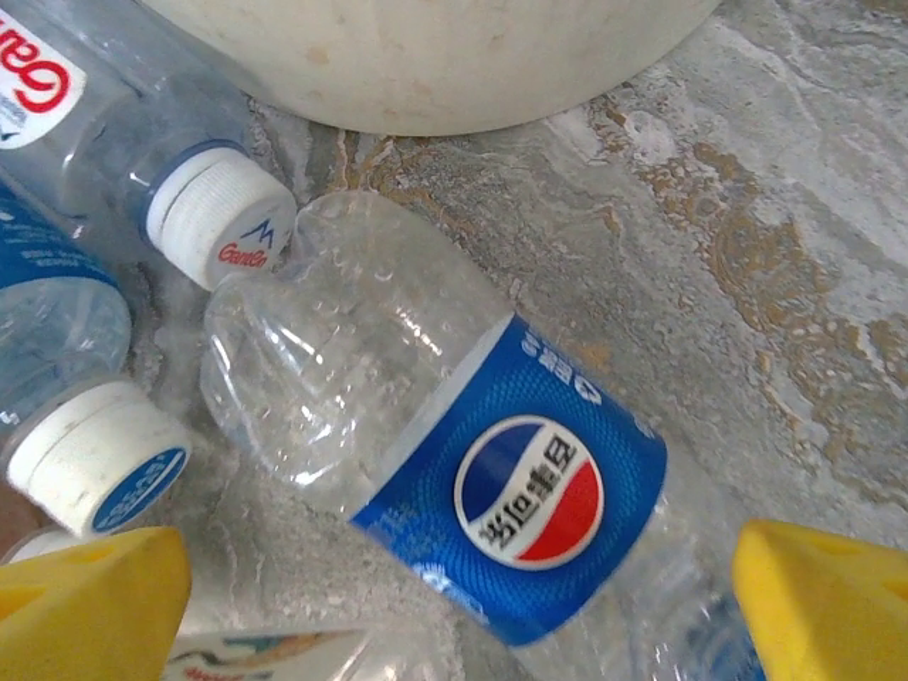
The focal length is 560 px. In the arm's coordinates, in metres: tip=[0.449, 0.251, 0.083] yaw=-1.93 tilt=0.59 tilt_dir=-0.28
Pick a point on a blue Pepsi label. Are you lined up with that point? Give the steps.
Blue Pepsi label: at (525, 497)
Going straight down, the gripper lands at: (463, 546)
Offset right in the picture ≈ 0.012 m
Offset up in the picture ≈ 0.009 m
Picture right, in the arm's axes = (cos(yaw), sin(yaw)) = (cos(-1.93), sin(-1.93)) = (-0.352, -0.936)
Picture up, in the arm's axes = (-sin(yaw), cos(yaw)) = (0.936, -0.352)
Move = offset right × picture right + offset up × picture up = 0.012 × (-0.352, -0.936) + 0.009 × (0.936, -0.352) = (0.004, -0.014) m
Goal = tip + move = (0.449, 0.251) + (0.004, -0.014) = (0.453, 0.237) m
Length of the move = √(0.004² + (-0.014)²) = 0.015 m
Lined up (within 0.02 m)? 0.015 < 0.02, so yes
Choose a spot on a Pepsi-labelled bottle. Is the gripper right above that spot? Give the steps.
Pepsi-labelled bottle: at (373, 369)
Going straight down, the gripper lands at: (463, 546)
Offset right in the picture ≈ -0.015 m
Offset up in the picture ≈ 0.032 m
Picture right, in the arm's axes = (cos(yaw), sin(yaw)) = (cos(-1.93), sin(-1.93)) = (-0.352, -0.936)
Picture up, in the arm's axes = (-sin(yaw), cos(yaw)) = (0.936, -0.352)
Move = offset right × picture right + offset up × picture up = -0.015 × (-0.352, -0.936) + 0.032 × (0.936, -0.352) = (0.035, 0.003) m
Goal = tip + move = (0.449, 0.251) + (0.035, 0.003) = (0.484, 0.254) m
Length of the move = √(0.035² + 0.003²) = 0.035 m
Lined up (within 0.02 m)? 0.035 ≥ 0.02, so no
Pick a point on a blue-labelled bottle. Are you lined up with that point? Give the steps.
Blue-labelled bottle: at (90, 450)
Going straight down, the gripper lands at: (463, 546)
Offset right in the picture ≈ -0.078 m
Offset up in the picture ≈ 0.018 m
Picture right, in the arm's axes = (cos(yaw), sin(yaw)) = (cos(-1.93), sin(-1.93)) = (-0.352, -0.936)
Picture up, in the arm's axes = (-sin(yaw), cos(yaw)) = (0.936, -0.352)
Move = offset right × picture right + offset up × picture up = -0.078 × (-0.352, -0.936) + 0.018 × (0.936, -0.352) = (0.044, 0.067) m
Goal = tip + move = (0.449, 0.251) + (0.044, 0.067) = (0.493, 0.318) m
Length of the move = √(0.044² + 0.067²) = 0.080 m
Lined up (within 0.02 m)? 0.080 ≥ 0.02, so no
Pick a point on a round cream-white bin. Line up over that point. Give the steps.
Round cream-white bin: at (399, 67)
Going straight down, the gripper lands at: (463, 546)
Offset right in the picture ≈ -0.012 m
Offset up in the picture ≈ 0.100 m
Picture right, in the arm's axes = (cos(yaw), sin(yaw)) = (cos(-1.93), sin(-1.93)) = (-0.352, -0.936)
Picture up, in the arm's axes = (-sin(yaw), cos(yaw)) = (0.936, -0.352)
Move = offset right × picture right + offset up × picture up = -0.012 × (-0.352, -0.936) + 0.100 × (0.936, -0.352) = (0.098, -0.024) m
Goal = tip + move = (0.449, 0.251) + (0.098, -0.024) = (0.547, 0.227) m
Length of the move = √(0.098² + (-0.024)²) = 0.101 m
Already lined up (within 0.02 m)? 0.101 ≥ 0.02, so no
